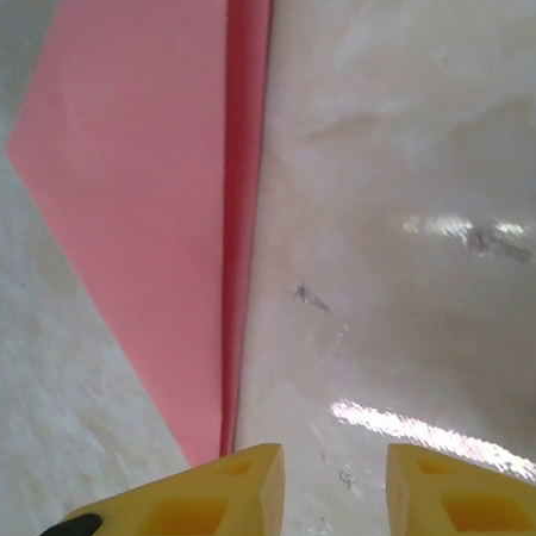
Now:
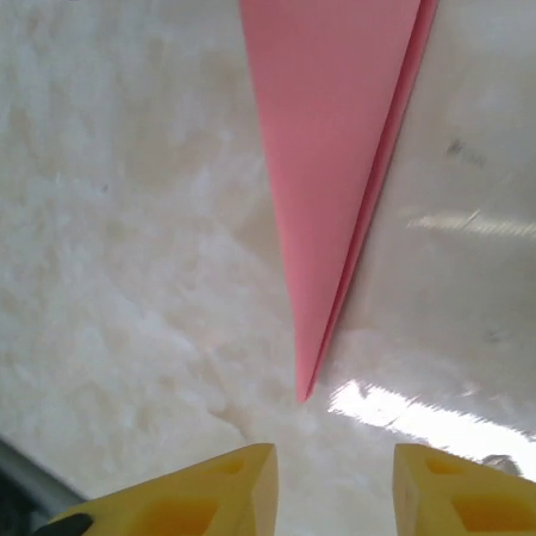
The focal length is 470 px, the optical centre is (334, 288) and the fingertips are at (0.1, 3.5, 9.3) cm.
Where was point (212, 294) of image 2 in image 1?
[116, 400]
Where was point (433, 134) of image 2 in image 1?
[283, 273]
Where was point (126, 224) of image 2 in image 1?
[44, 323]
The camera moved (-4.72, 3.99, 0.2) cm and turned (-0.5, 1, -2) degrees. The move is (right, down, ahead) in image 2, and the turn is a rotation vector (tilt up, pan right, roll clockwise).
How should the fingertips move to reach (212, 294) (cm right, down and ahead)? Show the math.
Same point in image 1: (116, 400)
Lens distortion: small
Without the rotation = (116, 400) rotated by (0.5, -1, 2) degrees = (103, 389)
Disparity in x = 103 - 212 = -109 px
Pixels from centre = 103 - 334 = -231 px
Depth = (focal length × move right - pixels from centre × move ahead) / disparity = (470 × (-4.72) - (-231) × 0.2) / (-109) = (-2218.4 - (-46.2)) / (-109) = -2172.2 / (-109) = 19.9 cm
Right of the camera = (x - centre x) × depth / focal length = (212 - 334) × 19.9 / 470 = -5.2 cm
Down from the camera = (y - centre y) × depth / focal length = (294 - 288) × 19.9 / 470 = 0.3 cm
From the fingertips = (right, down, depth) - fingertips = (-5.2, 0.3, 19.9) - (0.1, 3.5, 9.3) = (-5.3, -3.2, 10.6) cm
Between the fingers? no
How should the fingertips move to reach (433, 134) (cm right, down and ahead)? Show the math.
Same point in image 1: (283, 273)
Lens distortion: small
Without the rotation = (283, 273) rotated by (0.5, -1, 2) degrees = (275, 267)
Disparity in x = 275 - 433 = -158 px
Pixels from centre = 275 - 334 = -59 px
Depth = (focal length × move right - pixels from centre × move ahead) / disparity = (470 × (-4.72) - (-59) × 0.2) / (-158) = (-2218.4 - (-11.8)) / (-158) = -2206.6 / (-158) = 14.0 cm
Right of the camera = (x - centre x) × depth / focal length = (433 - 334) × 14.0 / 470 = 2.9 cm
Down from the camera = (y - centre y) × depth / focal length = (134 - 288) × 14.0 / 470 = -4.6 cm
From the fingertips = (right, down, depth) - fingertips = (2.9, -4.6, 14.0) - (0.1, 3.5, 9.3) = (2.8, -8.1, 4.7) cm
Between the fingers? no
